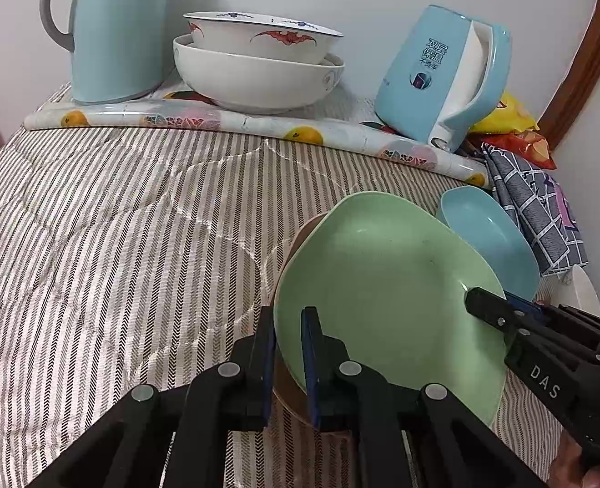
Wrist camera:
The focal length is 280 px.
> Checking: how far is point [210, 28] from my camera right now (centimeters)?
18.8 cm
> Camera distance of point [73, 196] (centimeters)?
16.8 cm
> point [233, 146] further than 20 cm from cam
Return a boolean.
true
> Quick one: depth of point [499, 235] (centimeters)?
27.2 cm
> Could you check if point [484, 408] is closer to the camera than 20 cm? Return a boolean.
true
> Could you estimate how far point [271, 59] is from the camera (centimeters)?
19.3 cm
